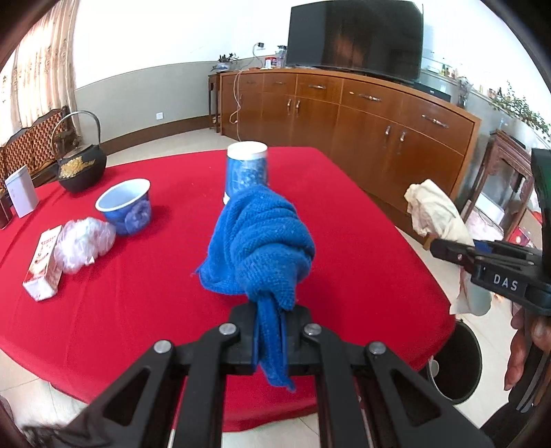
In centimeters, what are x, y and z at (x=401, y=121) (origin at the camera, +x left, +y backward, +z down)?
(-65.2, -77.8, -56.6)

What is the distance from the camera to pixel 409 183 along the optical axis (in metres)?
0.892

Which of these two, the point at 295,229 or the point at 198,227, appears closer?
the point at 295,229

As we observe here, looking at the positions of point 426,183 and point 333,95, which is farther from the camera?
point 333,95

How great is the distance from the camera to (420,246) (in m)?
0.947

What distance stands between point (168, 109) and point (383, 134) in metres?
2.371

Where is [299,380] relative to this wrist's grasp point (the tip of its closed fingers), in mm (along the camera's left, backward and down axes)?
(-24, -7, 80)

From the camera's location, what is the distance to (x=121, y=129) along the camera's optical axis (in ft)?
5.850

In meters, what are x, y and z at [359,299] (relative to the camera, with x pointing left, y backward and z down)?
(-0.090, -0.190, 0.064)

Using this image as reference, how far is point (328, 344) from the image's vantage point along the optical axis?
0.214 feet

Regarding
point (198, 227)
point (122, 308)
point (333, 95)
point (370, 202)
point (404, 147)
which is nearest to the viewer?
point (122, 308)

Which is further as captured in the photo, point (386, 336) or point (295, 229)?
point (386, 336)

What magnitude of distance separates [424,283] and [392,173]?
0.965m

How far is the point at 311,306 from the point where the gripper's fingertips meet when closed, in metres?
0.073

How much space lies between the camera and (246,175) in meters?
0.259

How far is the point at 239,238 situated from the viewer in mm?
107

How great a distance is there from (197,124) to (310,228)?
2.739 m

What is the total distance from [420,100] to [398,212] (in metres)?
0.628

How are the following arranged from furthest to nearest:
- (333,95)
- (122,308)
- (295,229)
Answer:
(333,95)
(122,308)
(295,229)

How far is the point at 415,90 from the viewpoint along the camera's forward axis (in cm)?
63.2

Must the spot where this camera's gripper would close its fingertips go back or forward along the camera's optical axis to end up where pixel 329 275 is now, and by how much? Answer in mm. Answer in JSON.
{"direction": "forward", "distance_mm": 82}

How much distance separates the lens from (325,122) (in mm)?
1150

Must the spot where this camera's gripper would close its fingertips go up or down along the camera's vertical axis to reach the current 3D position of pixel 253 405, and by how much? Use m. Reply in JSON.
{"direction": "down", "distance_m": 0.095}

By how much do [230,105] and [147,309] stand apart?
2.180 meters

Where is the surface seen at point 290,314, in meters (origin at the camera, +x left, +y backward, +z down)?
(-0.009, -0.086, 0.034)

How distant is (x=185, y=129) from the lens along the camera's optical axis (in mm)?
2313

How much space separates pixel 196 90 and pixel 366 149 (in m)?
2.239
